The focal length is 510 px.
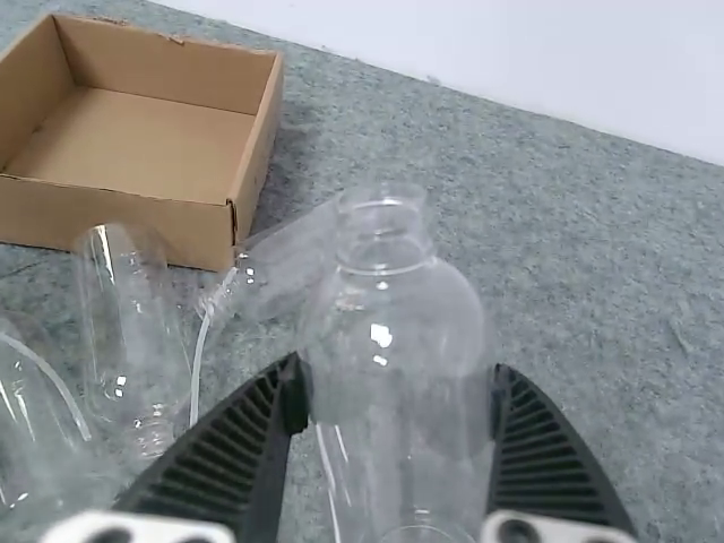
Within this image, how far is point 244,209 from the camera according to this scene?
10.63 inches

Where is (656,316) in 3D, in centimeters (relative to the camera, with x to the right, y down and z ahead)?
(17.5, 2.7, 31.7)

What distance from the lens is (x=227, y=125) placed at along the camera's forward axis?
0.362 meters

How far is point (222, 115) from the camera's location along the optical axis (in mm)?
367

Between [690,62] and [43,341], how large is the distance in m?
0.483

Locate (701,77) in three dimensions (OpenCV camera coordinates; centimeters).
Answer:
(26.7, -15.8, 41.4)

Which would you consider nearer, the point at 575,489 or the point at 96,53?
the point at 575,489

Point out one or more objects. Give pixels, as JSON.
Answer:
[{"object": "open-necked bottle", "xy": [390, 329]}]

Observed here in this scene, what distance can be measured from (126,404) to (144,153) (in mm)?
175

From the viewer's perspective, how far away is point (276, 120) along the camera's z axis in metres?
0.346

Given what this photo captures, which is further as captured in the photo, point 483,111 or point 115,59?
point 483,111

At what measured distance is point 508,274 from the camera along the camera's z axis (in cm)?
31.6

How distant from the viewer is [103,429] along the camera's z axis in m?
0.216

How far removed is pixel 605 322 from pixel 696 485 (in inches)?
3.74

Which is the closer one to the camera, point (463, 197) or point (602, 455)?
point (602, 455)

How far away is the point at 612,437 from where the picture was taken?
10.22 inches

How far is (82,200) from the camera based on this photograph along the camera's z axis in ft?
0.784

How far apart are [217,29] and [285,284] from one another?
0.928ft
